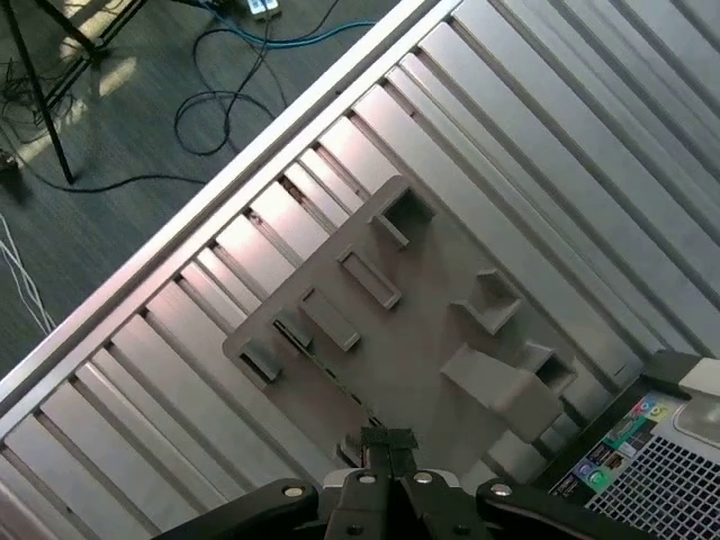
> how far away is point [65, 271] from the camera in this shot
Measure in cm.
117.9 cm.
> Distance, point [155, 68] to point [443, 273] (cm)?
116.4 cm.
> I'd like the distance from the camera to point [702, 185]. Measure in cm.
38.2 cm.
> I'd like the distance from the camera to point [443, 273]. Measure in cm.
36.7 cm.
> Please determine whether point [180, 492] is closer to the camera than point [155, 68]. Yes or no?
Yes.
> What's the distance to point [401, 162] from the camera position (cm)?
37.6 cm.
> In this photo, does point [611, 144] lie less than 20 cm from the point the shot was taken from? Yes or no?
No.
